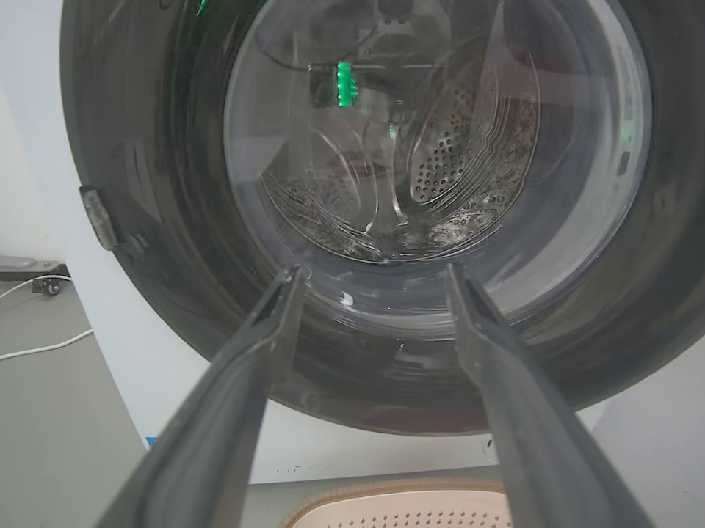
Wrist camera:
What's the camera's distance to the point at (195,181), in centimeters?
Around 29 cm.
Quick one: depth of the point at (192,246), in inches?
I'd estimate 12 in.
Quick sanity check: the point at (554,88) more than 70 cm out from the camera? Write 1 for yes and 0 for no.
0
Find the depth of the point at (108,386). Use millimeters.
716 mm, roughly.
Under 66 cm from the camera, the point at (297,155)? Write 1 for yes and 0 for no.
1
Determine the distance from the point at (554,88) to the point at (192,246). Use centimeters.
Looks like 33 cm.
